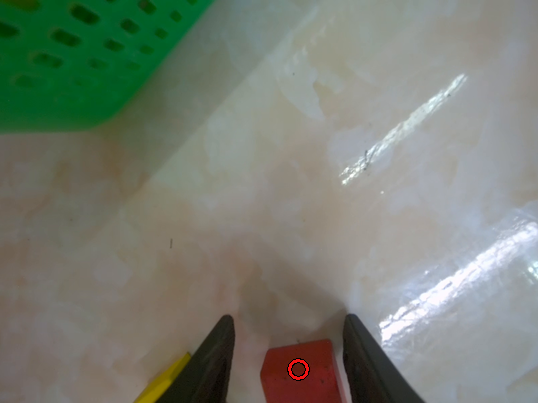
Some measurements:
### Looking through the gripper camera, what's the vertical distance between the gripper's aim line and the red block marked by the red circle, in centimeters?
down 0.8 centimetres

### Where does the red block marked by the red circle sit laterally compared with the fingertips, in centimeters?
right 0.3 centimetres

